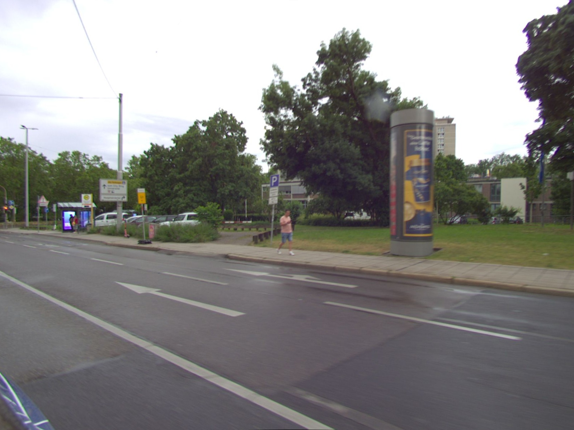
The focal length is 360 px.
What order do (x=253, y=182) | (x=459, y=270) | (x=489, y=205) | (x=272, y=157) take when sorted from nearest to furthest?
(x=459, y=270) → (x=272, y=157) → (x=489, y=205) → (x=253, y=182)

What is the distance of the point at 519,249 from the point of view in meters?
10.9

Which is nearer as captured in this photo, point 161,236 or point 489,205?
point 161,236

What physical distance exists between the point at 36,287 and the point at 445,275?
367 inches

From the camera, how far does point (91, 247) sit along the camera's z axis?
68.2 ft

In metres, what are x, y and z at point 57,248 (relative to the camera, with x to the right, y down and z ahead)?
(-12.60, 1.82, 19.97)

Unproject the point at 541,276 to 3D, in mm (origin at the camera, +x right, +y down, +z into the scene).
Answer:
(5673, 1335, 7853)

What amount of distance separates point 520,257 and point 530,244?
7.87 feet

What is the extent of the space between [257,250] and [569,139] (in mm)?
16797

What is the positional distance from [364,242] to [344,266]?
15.9ft

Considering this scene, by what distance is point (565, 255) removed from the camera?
9.64 meters

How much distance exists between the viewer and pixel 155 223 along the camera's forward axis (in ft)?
79.5

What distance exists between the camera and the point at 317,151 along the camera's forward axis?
890 inches

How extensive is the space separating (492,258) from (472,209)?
26.8 m

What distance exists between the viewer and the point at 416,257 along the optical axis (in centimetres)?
1117

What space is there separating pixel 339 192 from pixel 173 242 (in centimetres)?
1141

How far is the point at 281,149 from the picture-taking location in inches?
1015

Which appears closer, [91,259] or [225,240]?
[91,259]

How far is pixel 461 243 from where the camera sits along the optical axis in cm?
1273

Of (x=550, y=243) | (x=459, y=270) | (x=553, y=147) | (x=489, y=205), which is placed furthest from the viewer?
(x=489, y=205)

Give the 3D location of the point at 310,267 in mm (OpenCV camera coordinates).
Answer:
(730, 1577, 11081)

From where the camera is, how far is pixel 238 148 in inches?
2427
